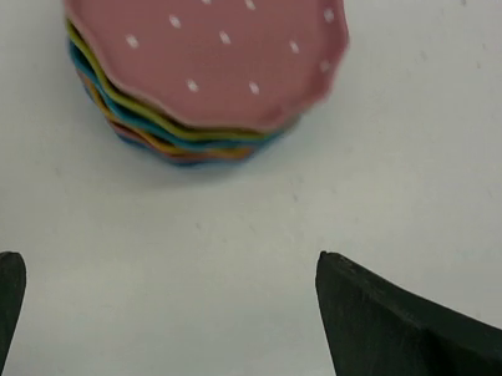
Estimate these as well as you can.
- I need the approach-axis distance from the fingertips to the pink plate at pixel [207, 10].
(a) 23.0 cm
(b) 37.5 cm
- a
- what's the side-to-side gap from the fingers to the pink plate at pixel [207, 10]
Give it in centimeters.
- 1.9 cm to the right
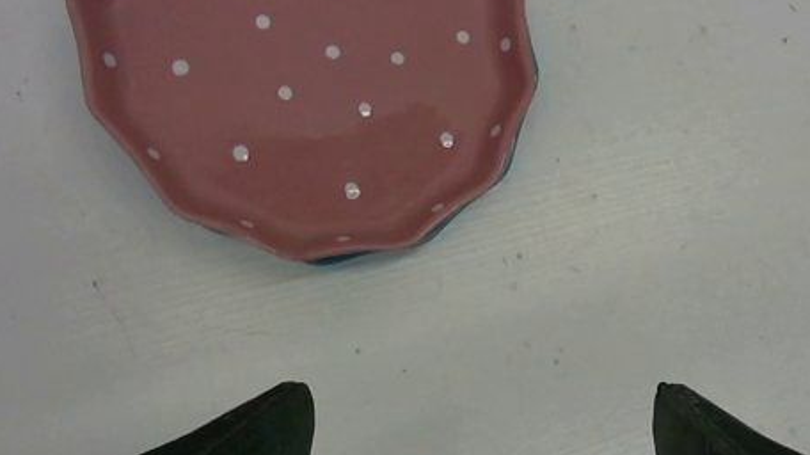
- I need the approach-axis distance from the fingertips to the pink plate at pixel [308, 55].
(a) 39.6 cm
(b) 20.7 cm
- b
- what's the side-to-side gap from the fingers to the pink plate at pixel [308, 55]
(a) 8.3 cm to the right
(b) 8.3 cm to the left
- b
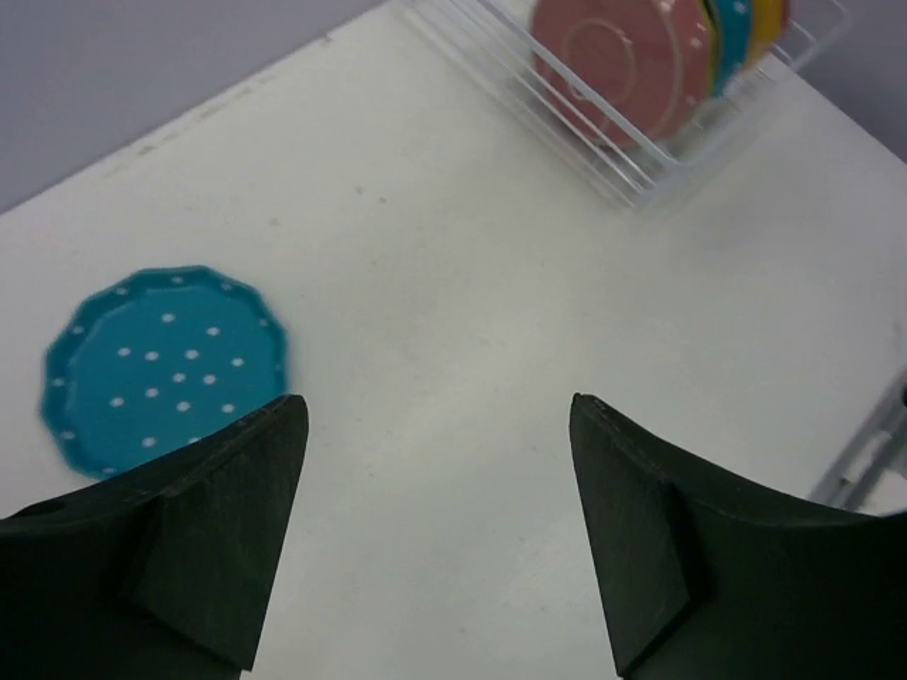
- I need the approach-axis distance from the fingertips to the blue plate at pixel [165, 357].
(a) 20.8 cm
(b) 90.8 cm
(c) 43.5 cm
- a
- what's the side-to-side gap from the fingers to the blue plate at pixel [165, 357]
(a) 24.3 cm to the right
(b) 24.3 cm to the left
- b
